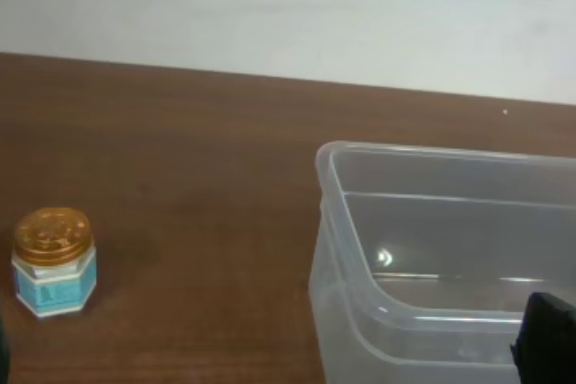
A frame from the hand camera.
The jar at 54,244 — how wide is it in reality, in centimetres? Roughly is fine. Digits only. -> 4
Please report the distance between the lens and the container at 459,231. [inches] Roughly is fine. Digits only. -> 14
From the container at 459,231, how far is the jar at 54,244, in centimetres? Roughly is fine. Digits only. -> 25
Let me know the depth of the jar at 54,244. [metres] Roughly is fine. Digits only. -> 0.28
